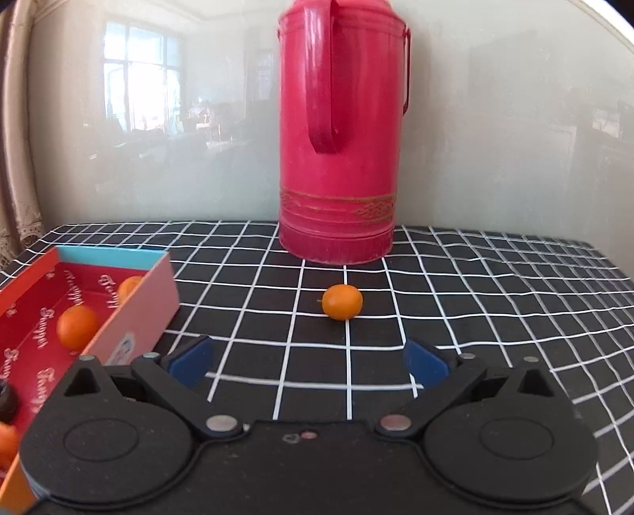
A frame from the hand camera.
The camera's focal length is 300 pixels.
Q: Width across the small orange fruit located at [342, 301], please. Report lengths in centimetres.
A: 3.4 cm
Q: Measure the straight-line distance from the small orange fruit located at [342, 301] to the tall red thermos flask located at [344, 63]. Report lengths in centimetres.
A: 21.3 cm
Q: What distance separates the small orange fruit located at [342, 301] from the camera (centimetres)?
A: 23.5 cm
